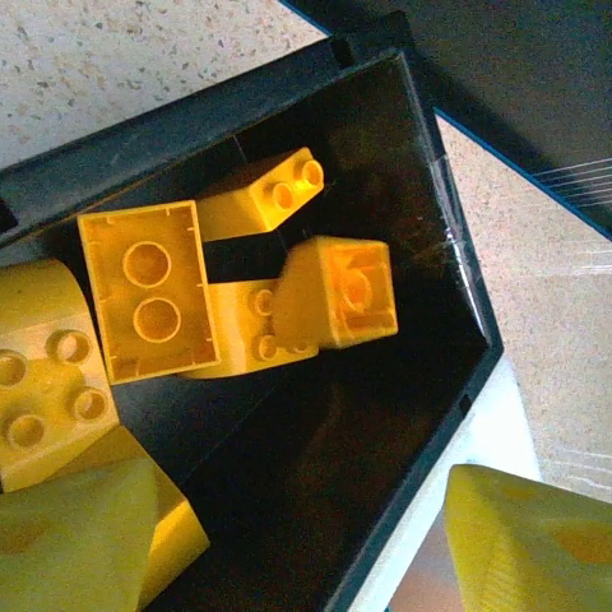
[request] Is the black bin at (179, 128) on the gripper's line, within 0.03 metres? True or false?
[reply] false
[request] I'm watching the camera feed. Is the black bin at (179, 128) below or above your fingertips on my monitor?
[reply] above
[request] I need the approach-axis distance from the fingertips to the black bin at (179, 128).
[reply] ~0.026 metres
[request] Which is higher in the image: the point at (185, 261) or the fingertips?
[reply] the point at (185, 261)
